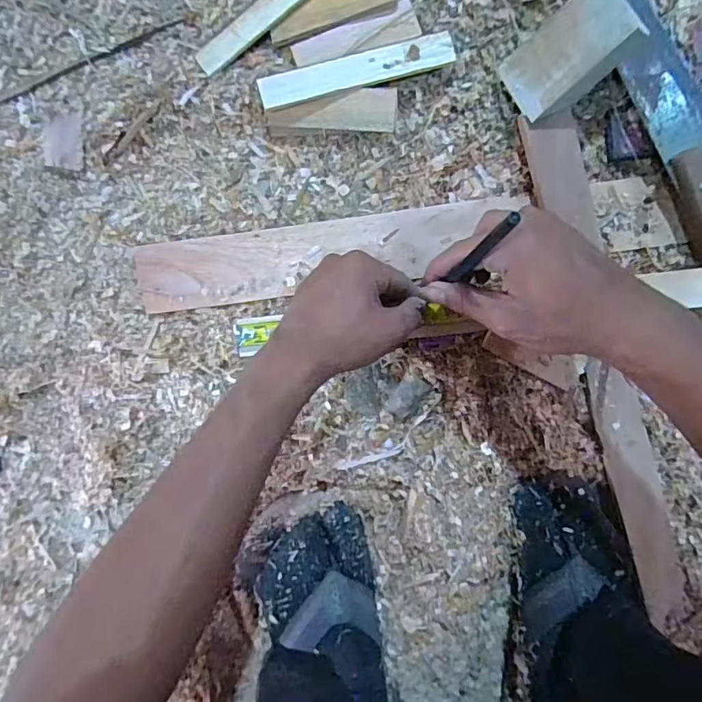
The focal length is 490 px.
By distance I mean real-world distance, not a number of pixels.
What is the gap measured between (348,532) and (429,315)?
0.192 metres

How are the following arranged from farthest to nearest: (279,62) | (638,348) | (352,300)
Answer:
(279,62) > (352,300) > (638,348)

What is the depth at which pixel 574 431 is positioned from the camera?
1.343 feet

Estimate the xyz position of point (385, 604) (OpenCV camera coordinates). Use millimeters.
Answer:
(30, 220, 425)

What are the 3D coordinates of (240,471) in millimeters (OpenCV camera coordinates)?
(-64, 70, 285)

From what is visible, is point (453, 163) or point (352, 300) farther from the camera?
point (453, 163)

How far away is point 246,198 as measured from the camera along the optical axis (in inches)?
16.00

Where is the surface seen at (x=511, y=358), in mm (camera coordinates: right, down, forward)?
(130, 6, 394)

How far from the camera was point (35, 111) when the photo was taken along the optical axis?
39.6cm

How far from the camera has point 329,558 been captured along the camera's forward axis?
407 millimetres

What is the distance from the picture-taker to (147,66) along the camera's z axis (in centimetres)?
39.1

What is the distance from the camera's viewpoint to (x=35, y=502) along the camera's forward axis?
42.0cm

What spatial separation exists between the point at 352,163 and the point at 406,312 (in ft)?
0.495

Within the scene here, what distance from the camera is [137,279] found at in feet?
1.340

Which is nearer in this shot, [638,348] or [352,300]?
[638,348]

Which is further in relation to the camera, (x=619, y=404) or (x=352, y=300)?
(x=619, y=404)

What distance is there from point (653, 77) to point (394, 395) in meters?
0.314

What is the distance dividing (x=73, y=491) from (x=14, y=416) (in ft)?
0.264

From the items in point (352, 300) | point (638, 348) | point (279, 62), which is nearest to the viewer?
point (638, 348)

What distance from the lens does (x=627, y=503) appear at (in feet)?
1.378

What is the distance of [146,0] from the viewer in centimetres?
39.6

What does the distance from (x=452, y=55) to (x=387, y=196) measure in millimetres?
114

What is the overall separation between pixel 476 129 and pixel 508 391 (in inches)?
8.47
